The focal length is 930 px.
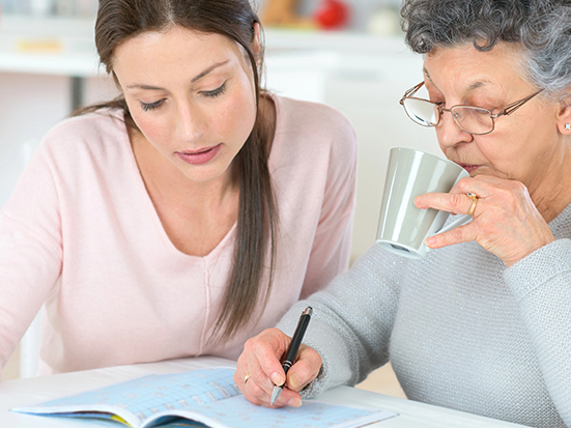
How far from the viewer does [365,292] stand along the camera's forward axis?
1.33 metres

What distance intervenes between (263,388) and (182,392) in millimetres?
91

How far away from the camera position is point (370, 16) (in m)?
4.99

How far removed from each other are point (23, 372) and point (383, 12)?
344 centimetres

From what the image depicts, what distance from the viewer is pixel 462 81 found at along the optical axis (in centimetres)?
111

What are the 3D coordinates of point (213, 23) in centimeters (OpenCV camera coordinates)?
(-10, -26, 125)

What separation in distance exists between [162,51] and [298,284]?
463 mm

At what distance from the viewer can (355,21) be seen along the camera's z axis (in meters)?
5.03

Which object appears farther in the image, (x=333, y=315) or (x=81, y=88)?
(x=81, y=88)

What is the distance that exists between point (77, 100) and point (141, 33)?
70.2 inches

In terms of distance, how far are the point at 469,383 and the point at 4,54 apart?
212cm

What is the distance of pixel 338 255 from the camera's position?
1.61 metres

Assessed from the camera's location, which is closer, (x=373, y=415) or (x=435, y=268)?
(x=373, y=415)

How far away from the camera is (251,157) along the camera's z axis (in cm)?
147

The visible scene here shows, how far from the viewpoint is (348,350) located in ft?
4.19

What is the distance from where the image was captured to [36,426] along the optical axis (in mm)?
956

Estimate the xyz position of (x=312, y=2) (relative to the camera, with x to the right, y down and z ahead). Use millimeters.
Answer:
(151, -1185, 5187)

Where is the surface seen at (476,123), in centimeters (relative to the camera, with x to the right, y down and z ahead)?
(23, -11, 112)

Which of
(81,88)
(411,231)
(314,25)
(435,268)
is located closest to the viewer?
(411,231)

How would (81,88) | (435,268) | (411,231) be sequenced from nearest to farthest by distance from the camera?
1. (411,231)
2. (435,268)
3. (81,88)

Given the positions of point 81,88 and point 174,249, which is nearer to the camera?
point 174,249

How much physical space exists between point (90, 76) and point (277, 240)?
146 cm

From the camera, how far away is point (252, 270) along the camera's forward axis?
143 cm
